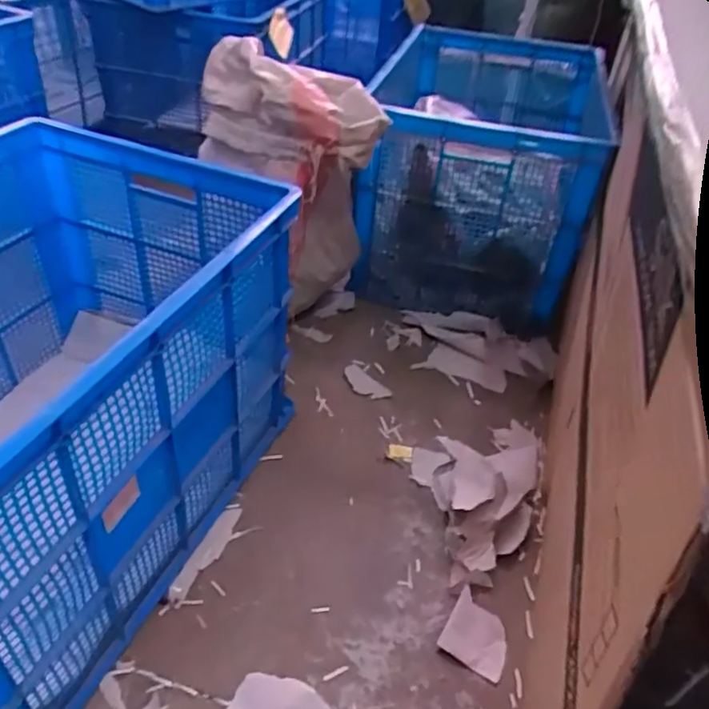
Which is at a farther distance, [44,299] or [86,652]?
[44,299]

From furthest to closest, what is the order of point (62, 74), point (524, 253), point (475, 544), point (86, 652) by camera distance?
point (62, 74) → point (524, 253) → point (475, 544) → point (86, 652)

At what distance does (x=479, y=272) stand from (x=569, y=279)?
214mm

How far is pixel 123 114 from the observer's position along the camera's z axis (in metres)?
2.17

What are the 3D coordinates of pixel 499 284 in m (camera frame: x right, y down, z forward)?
(0.364, -0.175, 1.601)

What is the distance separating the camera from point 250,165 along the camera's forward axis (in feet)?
4.15

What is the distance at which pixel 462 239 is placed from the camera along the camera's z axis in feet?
5.13

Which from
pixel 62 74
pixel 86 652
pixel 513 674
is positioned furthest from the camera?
pixel 62 74

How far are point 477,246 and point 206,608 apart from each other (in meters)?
1.01

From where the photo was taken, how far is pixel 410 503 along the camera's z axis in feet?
3.94

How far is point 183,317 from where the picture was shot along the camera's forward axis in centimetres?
82.3

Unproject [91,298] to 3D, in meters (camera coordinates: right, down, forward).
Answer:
(-0.574, -0.121, 1.396)

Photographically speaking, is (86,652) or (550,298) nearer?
(86,652)

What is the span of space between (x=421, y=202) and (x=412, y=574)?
85.0 centimetres

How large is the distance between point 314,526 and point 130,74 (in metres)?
1.66

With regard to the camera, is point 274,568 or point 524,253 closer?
point 274,568

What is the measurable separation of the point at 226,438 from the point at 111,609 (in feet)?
1.04

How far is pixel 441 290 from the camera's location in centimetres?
163.4

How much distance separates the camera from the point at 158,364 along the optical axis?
799 millimetres

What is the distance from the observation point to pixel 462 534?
1099 mm

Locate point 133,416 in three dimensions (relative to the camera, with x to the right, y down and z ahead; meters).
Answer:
(-0.275, 0.077, 0.794)

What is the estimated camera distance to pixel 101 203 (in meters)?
1.25

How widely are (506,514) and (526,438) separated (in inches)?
9.96
